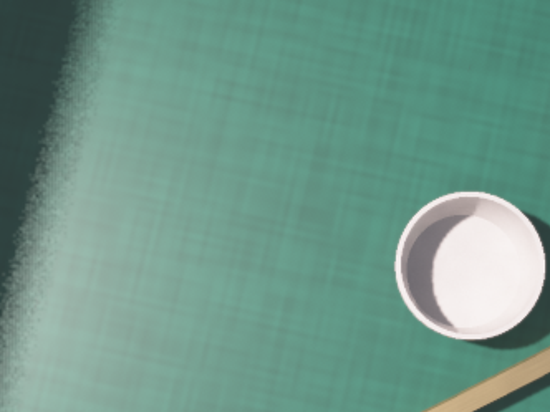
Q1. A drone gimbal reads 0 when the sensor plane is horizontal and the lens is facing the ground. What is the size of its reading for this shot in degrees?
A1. 11

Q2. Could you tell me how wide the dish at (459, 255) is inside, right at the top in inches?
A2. 2.8

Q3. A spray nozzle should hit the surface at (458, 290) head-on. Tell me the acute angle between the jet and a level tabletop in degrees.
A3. 90

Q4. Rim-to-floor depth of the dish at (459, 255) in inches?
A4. 1.1

